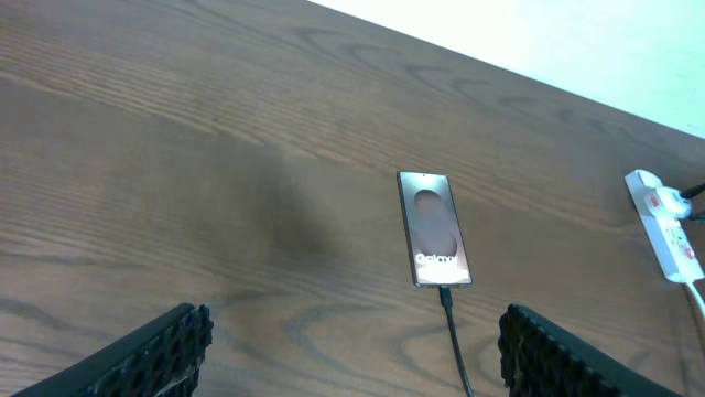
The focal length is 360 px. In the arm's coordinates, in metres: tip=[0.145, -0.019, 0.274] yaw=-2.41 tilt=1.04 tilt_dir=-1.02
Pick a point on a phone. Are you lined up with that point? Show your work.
Phone: at (432, 226)
Going straight down, the gripper lands at: (259, 392)
Gap right in the image ≈ 0.195 m
Gap up in the image ≈ 0.200 m
Image right, in the arm's axes = (cos(yaw), sin(yaw)) = (cos(-2.41), sin(-2.41)) = (-0.744, -0.668)
Image up, in the arm's axes = (-sin(yaw), cos(yaw)) = (0.668, -0.744)
Move = gap right × image right + gap up × image up = 0.195 × (-0.744, -0.668) + 0.200 × (0.668, -0.744) = (-0.011, -0.279) m
Goal = tip + move = (0.145, -0.019) + (-0.011, -0.279) = (0.134, -0.298) m
Length of the move = √((-0.011)² + (-0.279)²) = 0.279 m
Lined up (within 0.02 m)? 0.279 ≥ 0.02, so no
